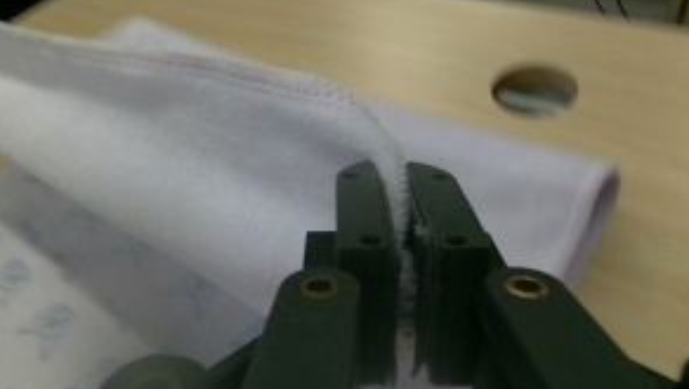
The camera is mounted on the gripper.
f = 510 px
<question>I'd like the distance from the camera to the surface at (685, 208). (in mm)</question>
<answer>235 mm</answer>
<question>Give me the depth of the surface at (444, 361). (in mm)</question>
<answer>81 mm</answer>
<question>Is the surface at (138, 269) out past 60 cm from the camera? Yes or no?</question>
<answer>no</answer>
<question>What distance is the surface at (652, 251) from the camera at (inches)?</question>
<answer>8.9 in</answer>
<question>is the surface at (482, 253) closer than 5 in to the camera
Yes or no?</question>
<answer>yes</answer>
